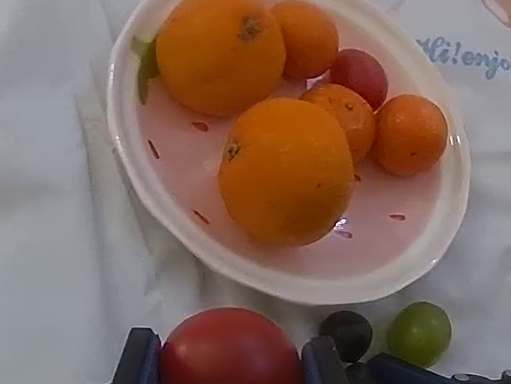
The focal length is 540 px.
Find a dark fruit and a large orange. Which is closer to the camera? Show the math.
Dark fruit: at (349, 330), depth ≈ 23.8 cm
Large orange: at (286, 161), depth ≈ 21.2 cm
Depths: 21.2 < 23.8
Answer: large orange
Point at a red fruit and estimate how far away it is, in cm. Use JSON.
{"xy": [358, 70], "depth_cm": 28.5}
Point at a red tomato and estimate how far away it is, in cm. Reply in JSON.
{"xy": [228, 365], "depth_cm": 10.7}
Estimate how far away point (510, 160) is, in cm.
31.2
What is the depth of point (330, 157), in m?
0.22
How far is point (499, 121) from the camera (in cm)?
32.0
